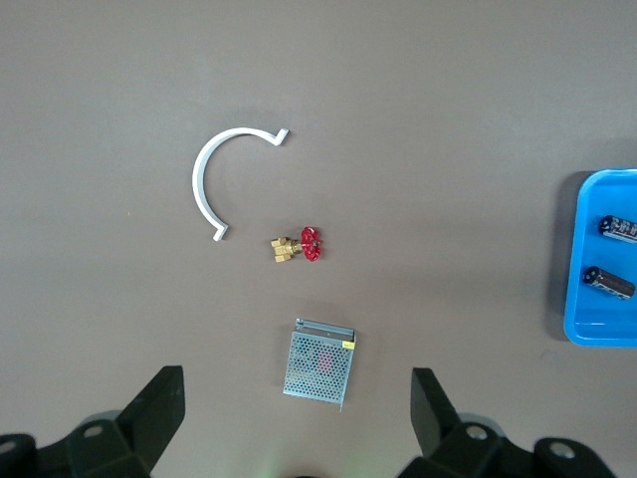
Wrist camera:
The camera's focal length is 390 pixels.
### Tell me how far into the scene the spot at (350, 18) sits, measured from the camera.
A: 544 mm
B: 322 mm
A: 544 mm

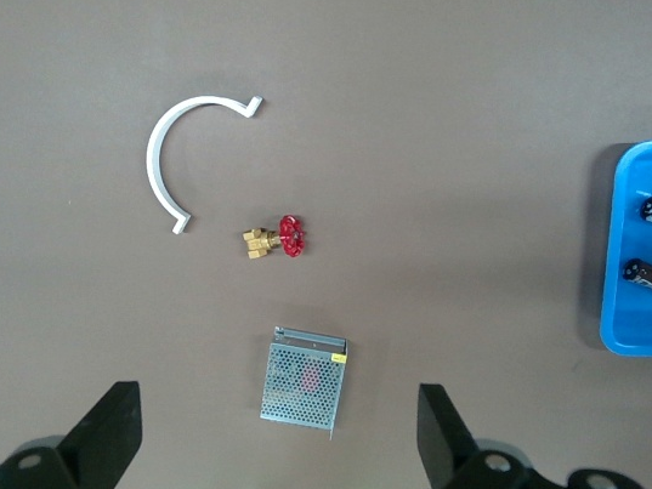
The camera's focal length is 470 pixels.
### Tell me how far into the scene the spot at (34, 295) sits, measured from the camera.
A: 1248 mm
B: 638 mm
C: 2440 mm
B: 638 mm

